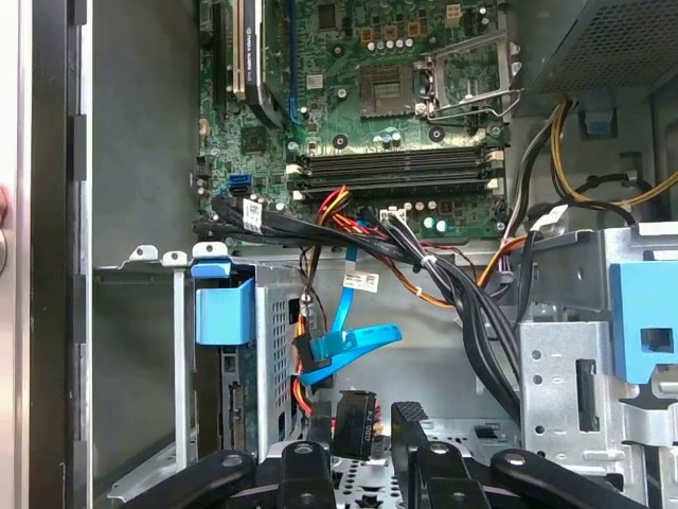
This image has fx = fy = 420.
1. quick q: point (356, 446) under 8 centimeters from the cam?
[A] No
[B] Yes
A
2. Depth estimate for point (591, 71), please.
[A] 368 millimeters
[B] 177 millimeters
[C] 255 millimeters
C
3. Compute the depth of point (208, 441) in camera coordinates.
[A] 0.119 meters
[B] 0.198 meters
B
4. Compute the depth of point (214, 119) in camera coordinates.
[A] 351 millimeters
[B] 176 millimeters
A
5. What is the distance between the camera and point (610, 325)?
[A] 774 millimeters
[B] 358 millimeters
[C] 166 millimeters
C
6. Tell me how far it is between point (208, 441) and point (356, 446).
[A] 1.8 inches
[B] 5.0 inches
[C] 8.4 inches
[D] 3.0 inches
D
